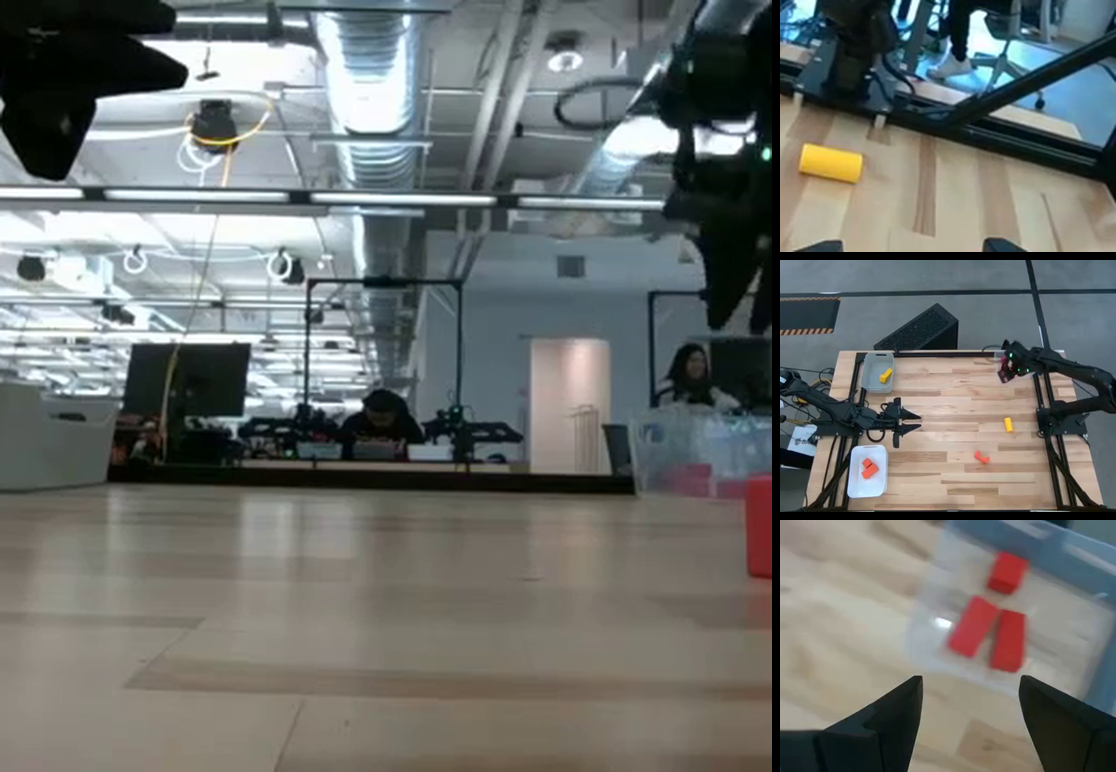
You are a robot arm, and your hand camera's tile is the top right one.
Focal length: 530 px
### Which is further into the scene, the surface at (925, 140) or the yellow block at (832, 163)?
The surface at (925, 140)

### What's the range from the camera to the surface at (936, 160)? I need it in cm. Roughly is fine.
Approximately 64 cm

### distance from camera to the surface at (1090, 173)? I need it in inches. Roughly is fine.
Approximately 29 in

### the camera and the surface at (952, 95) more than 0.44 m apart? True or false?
True

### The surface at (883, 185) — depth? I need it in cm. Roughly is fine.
Approximately 54 cm

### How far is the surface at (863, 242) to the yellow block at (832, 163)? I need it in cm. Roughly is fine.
Approximately 10 cm

